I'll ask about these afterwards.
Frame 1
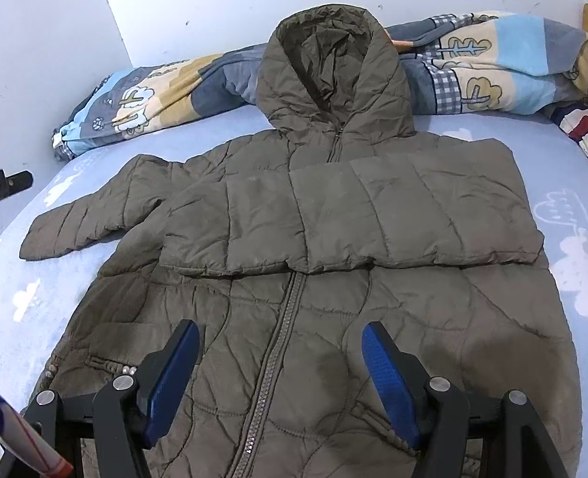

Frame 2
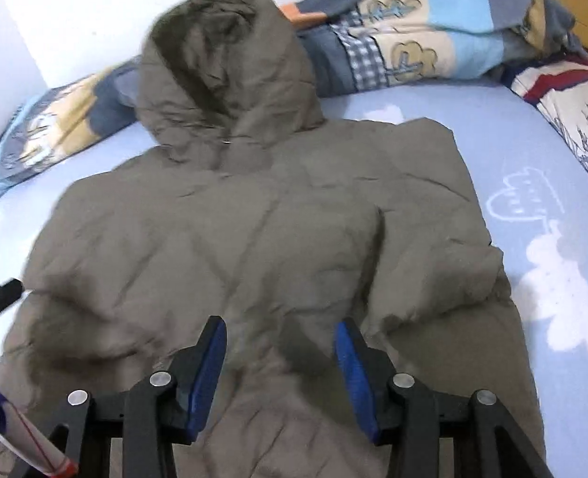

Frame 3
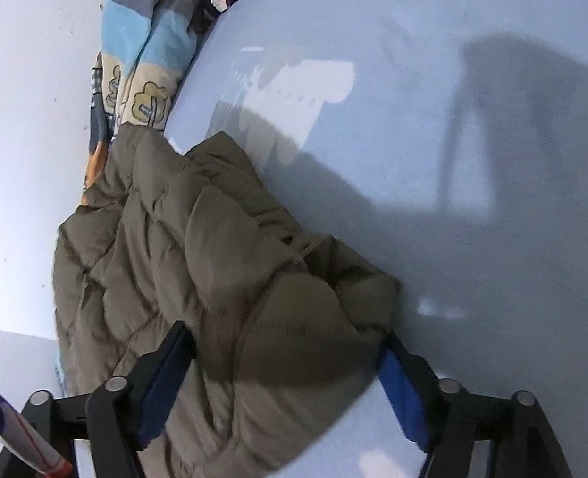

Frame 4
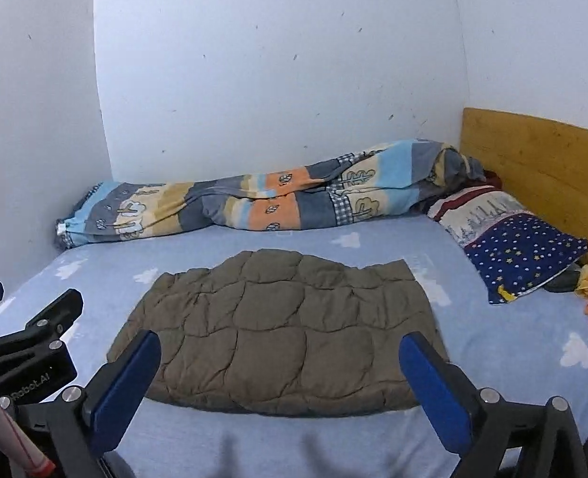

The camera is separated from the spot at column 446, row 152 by 87.0 centimetres.
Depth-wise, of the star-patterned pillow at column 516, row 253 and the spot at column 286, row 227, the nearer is the star-patterned pillow at column 516, row 253.
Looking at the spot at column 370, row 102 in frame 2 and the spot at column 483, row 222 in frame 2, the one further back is the spot at column 370, row 102 in frame 2.
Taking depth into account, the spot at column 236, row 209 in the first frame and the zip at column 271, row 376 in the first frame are 17.1 centimetres apart.
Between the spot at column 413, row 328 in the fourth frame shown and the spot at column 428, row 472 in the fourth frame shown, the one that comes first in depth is the spot at column 428, row 472 in the fourth frame shown.
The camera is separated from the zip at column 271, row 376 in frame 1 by 19.8 centimetres.
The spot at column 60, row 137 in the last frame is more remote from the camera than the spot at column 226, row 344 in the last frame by 56.5 centimetres.
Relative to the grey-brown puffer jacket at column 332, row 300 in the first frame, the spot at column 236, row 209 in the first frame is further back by 6.0 centimetres.
